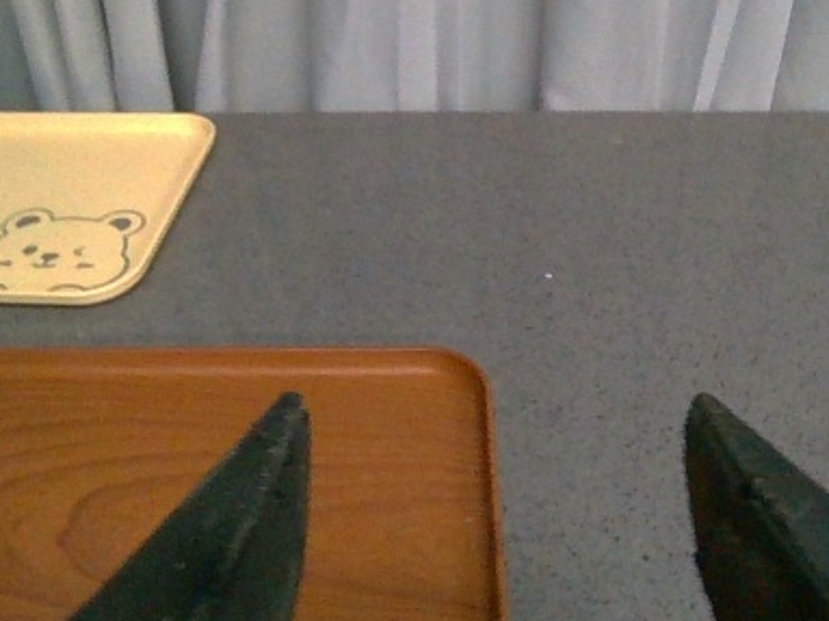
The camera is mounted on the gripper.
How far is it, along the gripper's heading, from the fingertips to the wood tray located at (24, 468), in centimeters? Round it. 21 centimeters
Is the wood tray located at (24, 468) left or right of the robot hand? left
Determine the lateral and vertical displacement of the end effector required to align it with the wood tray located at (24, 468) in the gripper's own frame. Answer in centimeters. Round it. left by 20 centimeters; down by 23 centimeters
